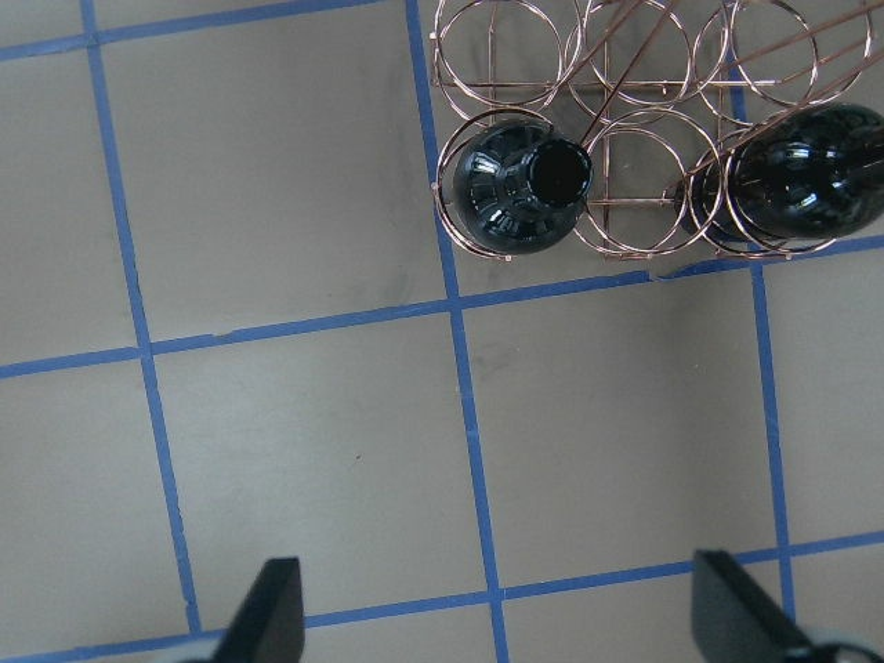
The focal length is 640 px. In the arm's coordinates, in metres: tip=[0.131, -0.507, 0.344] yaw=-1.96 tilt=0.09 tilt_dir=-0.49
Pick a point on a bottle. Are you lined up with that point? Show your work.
Bottle: at (522, 178)
Where the gripper would land: (458, 394)
Error right in the picture ≈ 0.024 m
Error up in the picture ≈ 0.120 m
Picture right, in the arm's axes = (cos(yaw), sin(yaw)) = (cos(-1.96), sin(-1.96)) = (-0.379, -0.925)
Picture up, in the arm's axes = (-sin(yaw), cos(yaw)) = (0.925, -0.379)
Move = error right × picture right + error up × picture up = 0.024 × (-0.379, -0.925) + 0.120 × (0.925, -0.379) = (0.102, -0.068) m
New position = tip + move = (0.131, -0.507) + (0.102, -0.068) = (0.233, -0.575) m
Distance to move = √(0.102² + (-0.068)²) = 0.123 m
Lined up (within 0.02 m)? 0.123 ≥ 0.02, so no
